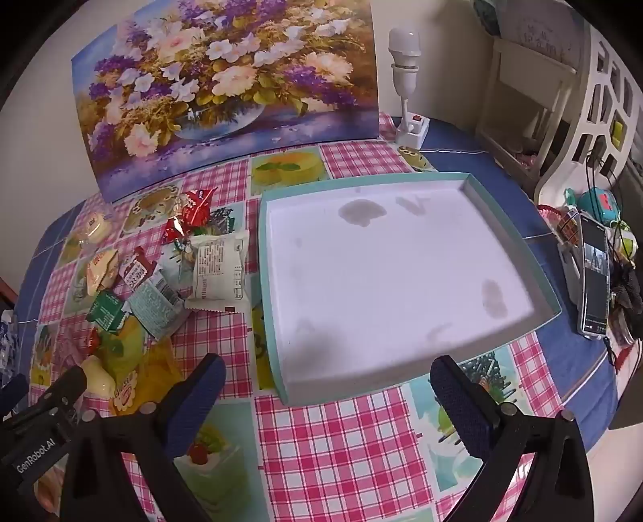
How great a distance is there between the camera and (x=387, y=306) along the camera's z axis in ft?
0.729

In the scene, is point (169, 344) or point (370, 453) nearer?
point (370, 453)

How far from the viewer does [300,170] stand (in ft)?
1.131

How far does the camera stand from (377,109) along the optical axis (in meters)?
0.356

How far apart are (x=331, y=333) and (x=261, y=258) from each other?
0.094m

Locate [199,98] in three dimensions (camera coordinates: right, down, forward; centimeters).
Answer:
(-21.4, -31.4, 29.1)

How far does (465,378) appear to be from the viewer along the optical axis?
0.240 ft

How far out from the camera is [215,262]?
0.225 metres

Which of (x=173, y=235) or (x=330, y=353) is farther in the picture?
(x=173, y=235)

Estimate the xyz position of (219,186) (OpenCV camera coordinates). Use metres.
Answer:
(-0.166, -0.151, 0.340)

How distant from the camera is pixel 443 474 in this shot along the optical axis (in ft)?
0.443

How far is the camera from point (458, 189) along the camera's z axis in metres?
0.312

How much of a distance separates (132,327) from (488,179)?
22.48 inches

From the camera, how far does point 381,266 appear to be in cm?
24.6

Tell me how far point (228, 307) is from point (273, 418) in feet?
0.367

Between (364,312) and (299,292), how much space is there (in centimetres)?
6.4

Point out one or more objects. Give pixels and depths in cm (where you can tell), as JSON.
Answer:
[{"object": "bulb lamp", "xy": [404, 76]}, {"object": "phone", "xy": [594, 276]}, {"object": "teal tray", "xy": [265, 257], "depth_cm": 22.7}]

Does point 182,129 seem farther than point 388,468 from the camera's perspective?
Yes
